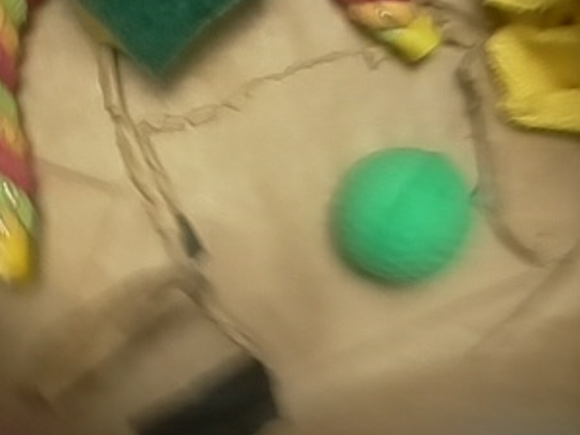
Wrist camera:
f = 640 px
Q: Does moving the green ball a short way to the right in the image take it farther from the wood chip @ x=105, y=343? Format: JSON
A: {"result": "yes"}
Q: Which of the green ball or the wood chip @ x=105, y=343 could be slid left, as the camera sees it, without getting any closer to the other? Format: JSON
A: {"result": "the wood chip"}
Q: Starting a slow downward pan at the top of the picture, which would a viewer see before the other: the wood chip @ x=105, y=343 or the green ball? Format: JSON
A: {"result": "the green ball"}
